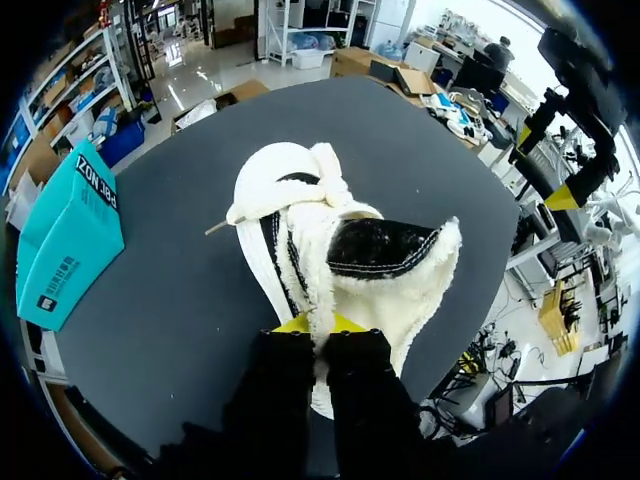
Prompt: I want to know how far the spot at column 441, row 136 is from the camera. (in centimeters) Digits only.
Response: 45.8

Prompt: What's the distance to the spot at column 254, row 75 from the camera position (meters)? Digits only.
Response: 2.003

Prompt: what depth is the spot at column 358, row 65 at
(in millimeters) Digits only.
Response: 1181

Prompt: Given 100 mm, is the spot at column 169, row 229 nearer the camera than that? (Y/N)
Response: N

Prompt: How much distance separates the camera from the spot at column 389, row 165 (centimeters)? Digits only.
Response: 36.8

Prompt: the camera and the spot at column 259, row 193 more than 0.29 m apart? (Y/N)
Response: N

